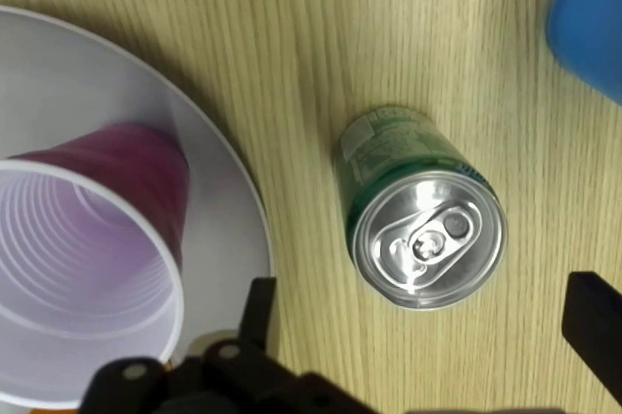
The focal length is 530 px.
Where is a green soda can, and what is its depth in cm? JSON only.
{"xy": [422, 210], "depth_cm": 18.2}
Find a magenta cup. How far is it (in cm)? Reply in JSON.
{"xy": [30, 246], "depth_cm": 21.9}
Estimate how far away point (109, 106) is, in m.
0.26
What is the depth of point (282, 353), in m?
0.33
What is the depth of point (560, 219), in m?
0.29
